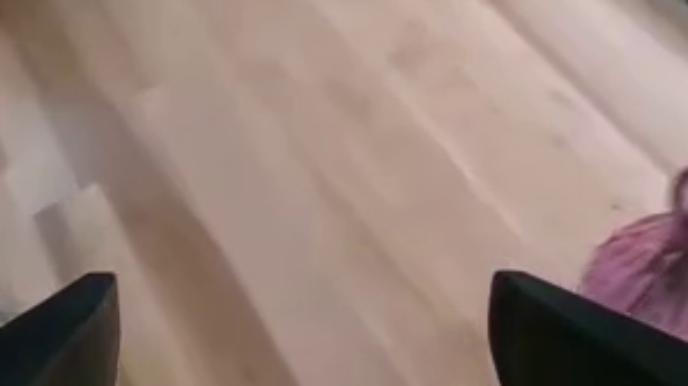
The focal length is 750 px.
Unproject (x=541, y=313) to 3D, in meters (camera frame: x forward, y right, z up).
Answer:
(0.094, 0.023, -0.015)

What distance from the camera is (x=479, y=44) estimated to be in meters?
0.468

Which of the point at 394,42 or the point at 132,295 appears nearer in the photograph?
the point at 132,295

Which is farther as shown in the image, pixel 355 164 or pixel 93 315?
pixel 355 164

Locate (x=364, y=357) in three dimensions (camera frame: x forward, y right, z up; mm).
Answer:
(369, 9, -80)

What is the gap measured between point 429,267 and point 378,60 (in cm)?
14.1

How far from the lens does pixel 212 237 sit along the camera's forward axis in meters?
0.403

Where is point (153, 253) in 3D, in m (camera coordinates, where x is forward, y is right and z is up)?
(0.399, -0.104, -0.033)

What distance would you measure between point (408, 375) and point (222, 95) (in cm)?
20.2

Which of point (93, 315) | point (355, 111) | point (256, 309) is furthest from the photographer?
point (355, 111)

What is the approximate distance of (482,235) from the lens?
402mm

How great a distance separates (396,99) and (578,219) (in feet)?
0.396

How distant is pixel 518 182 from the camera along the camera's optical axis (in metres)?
0.418

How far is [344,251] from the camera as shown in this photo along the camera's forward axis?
398 millimetres

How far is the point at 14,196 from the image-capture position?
1.378 feet

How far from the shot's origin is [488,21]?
47.7 centimetres

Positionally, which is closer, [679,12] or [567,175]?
[567,175]

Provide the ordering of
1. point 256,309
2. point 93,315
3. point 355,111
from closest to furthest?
point 93,315 → point 256,309 → point 355,111

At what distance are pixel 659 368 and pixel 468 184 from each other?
1.119 feet

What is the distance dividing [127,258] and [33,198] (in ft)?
0.245

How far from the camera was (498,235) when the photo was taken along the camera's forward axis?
0.401 meters

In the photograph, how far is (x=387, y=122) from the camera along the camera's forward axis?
44.0 centimetres

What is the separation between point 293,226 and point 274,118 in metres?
0.074
